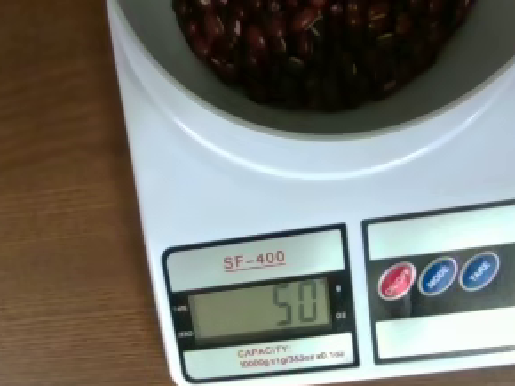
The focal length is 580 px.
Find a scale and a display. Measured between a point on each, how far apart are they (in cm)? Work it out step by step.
Scale: at (364, 258), depth ≈ 20.9 cm
Display: at (285, 306), depth ≈ 21.7 cm
Offset across the image ≈ 3.3 cm
Depth offset = 21.7 - 20.9 = 0.8 cm
Straight-line distance = sqrt(offset across the image^2 + depth offset^2) = sqrt(3.3^2 + 0.8^2) = 3.4 cm
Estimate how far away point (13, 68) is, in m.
0.24
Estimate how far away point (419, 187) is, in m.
0.20
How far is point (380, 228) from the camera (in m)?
0.21
